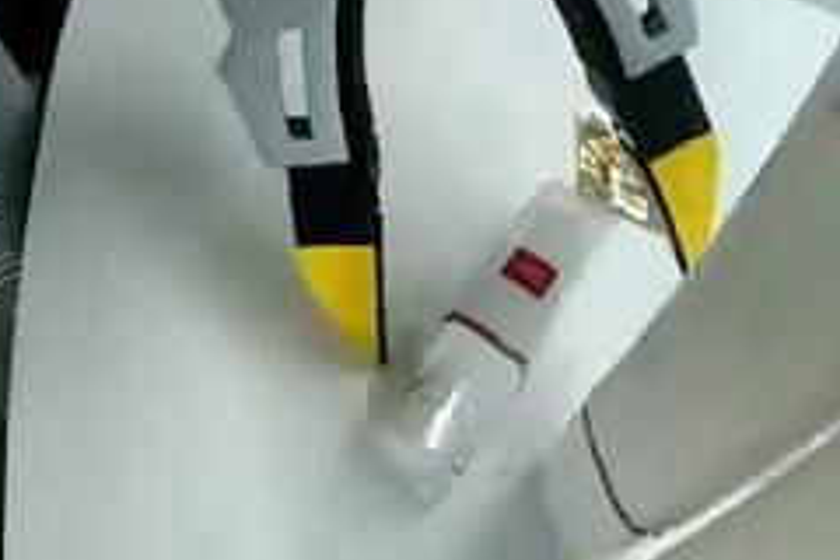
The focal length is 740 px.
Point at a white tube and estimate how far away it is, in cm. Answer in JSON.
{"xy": [810, 292], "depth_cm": 11.0}
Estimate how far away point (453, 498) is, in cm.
20.2
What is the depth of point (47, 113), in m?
0.26
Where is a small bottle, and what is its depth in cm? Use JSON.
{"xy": [435, 414], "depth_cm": 18.9}
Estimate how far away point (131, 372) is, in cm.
20.7
